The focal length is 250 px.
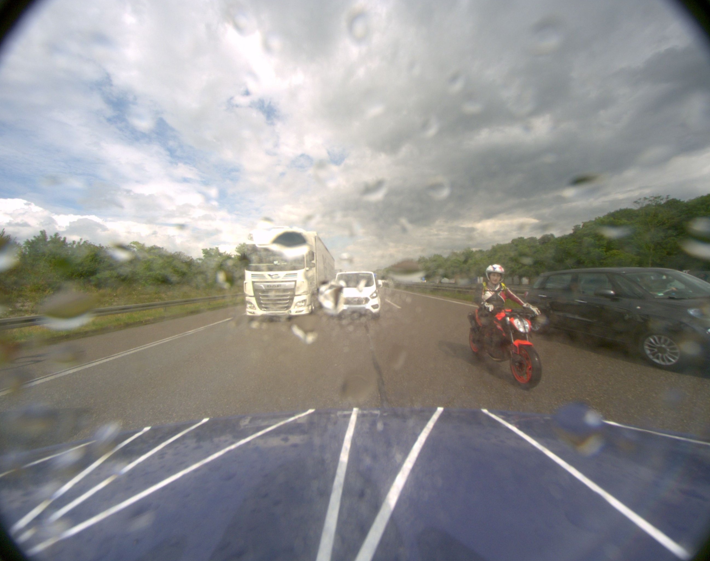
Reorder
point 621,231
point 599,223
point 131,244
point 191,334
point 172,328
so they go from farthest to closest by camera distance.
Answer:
point 599,223
point 621,231
point 131,244
point 172,328
point 191,334

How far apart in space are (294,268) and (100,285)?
16997 mm

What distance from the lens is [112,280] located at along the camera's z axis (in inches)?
700

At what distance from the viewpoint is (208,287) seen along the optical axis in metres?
28.7

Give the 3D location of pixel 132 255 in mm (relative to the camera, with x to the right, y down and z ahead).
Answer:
(-19854, -2173, 22405)

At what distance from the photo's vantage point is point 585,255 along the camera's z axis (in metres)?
39.4

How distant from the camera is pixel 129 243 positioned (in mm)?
24249

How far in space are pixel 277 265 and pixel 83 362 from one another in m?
6.95

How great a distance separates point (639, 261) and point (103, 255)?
206ft

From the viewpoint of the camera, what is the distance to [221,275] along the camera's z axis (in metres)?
33.9

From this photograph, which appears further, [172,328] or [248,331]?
[172,328]

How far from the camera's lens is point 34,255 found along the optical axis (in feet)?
50.5

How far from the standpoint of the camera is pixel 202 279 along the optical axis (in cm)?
3024

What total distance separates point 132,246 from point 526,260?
6809cm

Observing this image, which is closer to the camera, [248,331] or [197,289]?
[248,331]

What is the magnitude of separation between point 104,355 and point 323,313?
827 cm

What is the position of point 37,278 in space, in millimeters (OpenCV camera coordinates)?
(-18051, -119, 14331)

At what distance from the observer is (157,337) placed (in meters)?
8.27

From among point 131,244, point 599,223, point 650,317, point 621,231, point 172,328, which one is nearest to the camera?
point 650,317

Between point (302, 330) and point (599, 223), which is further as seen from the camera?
point (599, 223)

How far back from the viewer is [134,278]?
20.7 meters

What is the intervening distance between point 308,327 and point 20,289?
1658 centimetres

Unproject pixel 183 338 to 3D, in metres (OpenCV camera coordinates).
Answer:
(-5.57, 1.87, 8.12)
